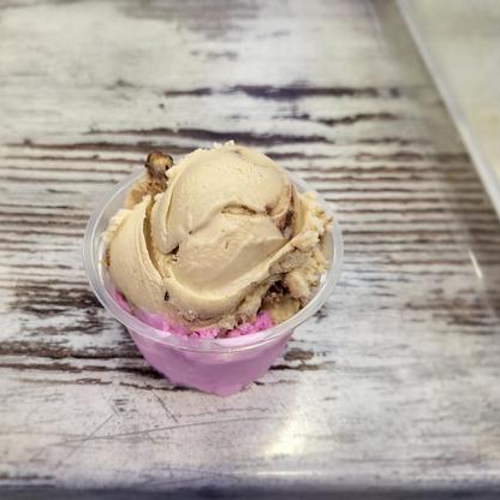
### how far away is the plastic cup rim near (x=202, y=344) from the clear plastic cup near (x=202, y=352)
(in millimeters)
5

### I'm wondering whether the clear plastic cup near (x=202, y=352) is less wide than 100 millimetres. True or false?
True.

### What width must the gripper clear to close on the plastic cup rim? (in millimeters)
78

